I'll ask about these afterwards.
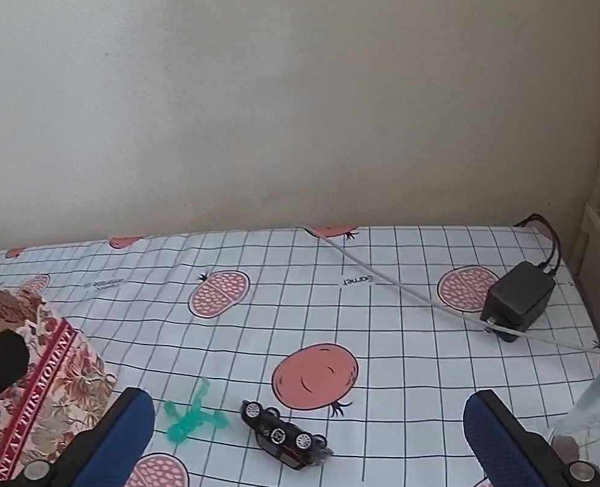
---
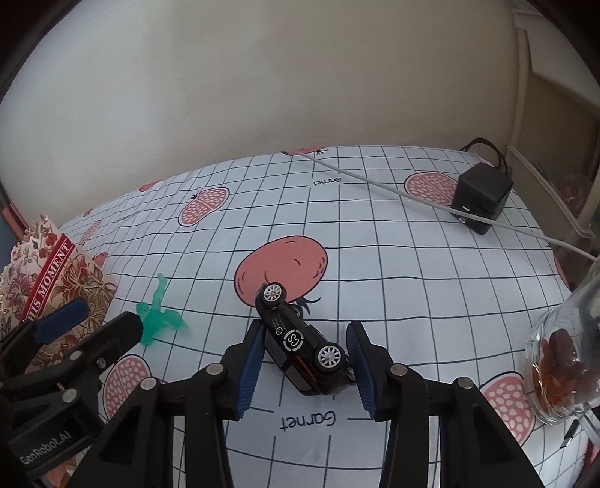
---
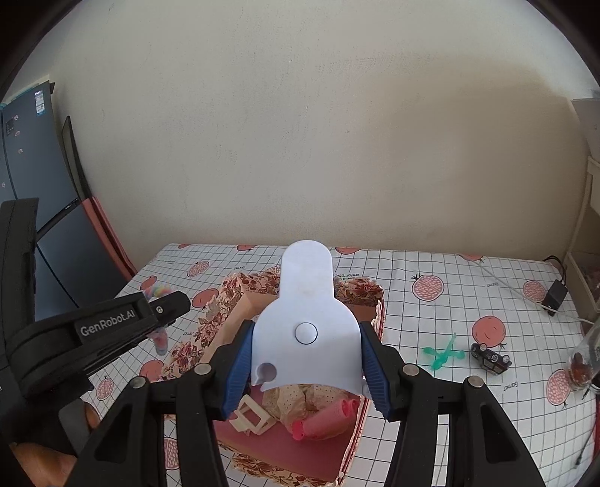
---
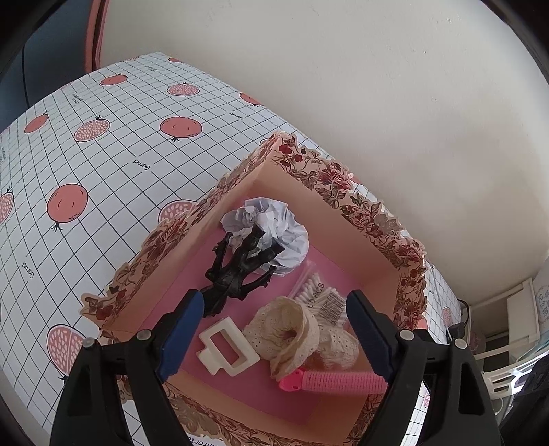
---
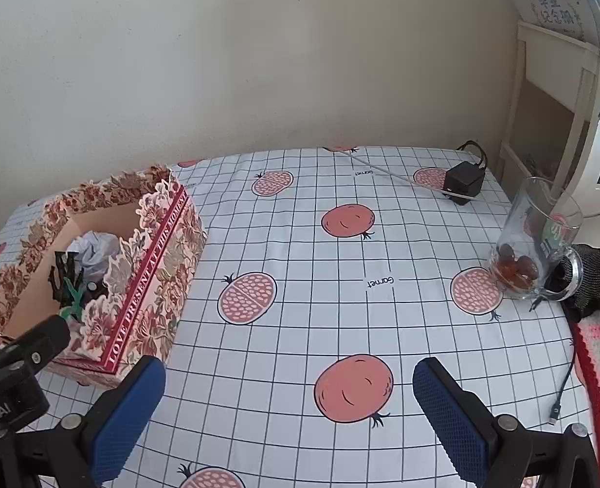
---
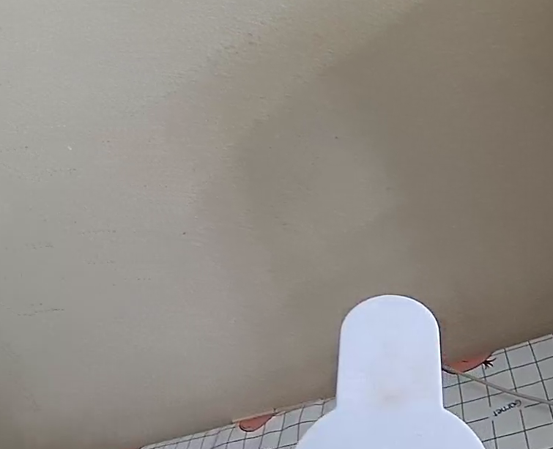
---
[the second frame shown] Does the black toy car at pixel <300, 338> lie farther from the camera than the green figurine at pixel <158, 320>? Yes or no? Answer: no
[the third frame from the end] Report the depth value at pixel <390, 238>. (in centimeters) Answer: 21.6
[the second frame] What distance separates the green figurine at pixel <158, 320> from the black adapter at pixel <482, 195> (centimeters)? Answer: 26.6
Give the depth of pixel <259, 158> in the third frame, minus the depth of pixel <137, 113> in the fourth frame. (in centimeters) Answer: 26.5
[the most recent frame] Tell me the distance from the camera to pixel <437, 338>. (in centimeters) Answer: 11.3
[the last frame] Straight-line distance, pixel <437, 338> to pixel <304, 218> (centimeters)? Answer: 40.8
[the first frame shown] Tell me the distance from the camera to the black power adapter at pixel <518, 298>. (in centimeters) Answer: 27.2
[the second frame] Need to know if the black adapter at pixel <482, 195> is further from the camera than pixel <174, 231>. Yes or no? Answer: no
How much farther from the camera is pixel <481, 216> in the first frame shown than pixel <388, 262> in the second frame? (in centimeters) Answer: 31.4
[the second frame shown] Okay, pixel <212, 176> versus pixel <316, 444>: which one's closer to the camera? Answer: pixel <316, 444>
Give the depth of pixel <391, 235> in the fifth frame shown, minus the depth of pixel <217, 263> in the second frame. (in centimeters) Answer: 17.7
